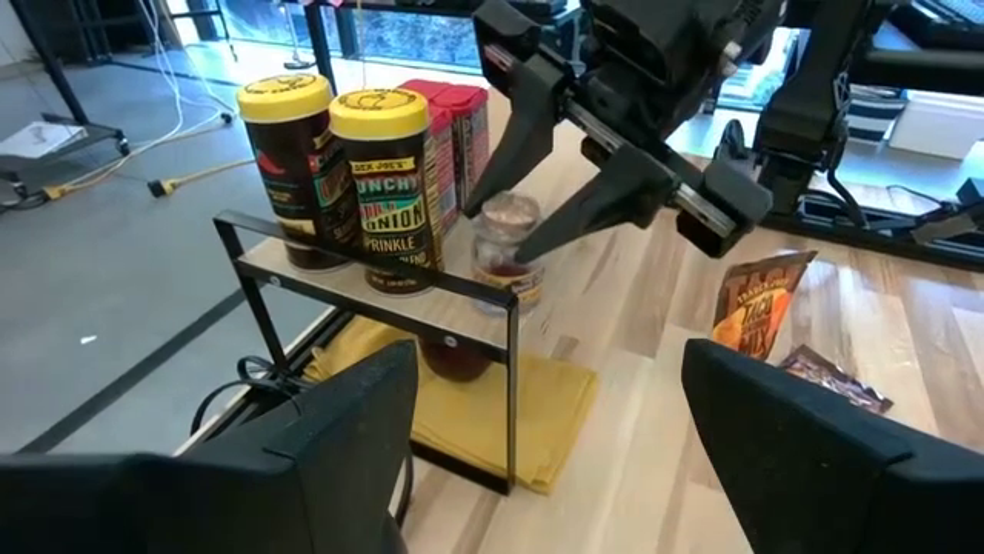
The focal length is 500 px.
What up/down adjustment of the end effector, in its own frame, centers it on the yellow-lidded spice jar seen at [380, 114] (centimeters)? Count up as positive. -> 5.0
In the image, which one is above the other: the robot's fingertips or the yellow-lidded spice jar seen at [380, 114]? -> the yellow-lidded spice jar seen at [380, 114]
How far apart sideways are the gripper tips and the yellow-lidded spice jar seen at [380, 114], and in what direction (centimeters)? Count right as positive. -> -6.6
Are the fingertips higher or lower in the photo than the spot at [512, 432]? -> higher
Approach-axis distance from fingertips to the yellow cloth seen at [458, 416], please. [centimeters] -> 24.1
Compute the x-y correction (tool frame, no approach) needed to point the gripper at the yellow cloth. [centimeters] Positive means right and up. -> [-4.2, -18.0]
